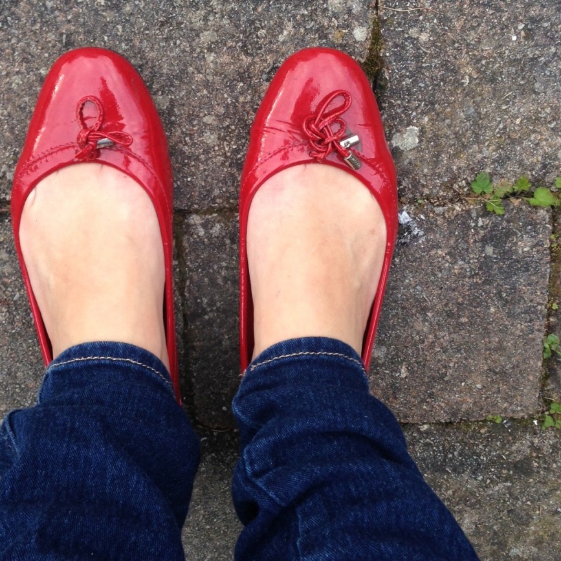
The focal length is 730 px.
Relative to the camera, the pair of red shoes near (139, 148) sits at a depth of 0.411 m.
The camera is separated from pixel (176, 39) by 0.417 m.
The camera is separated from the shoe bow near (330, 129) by 0.406 m.
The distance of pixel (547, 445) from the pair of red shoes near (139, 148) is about 0.302 m.
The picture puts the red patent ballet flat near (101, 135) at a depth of 0.406 m.
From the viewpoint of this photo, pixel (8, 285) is 0.436 m away.
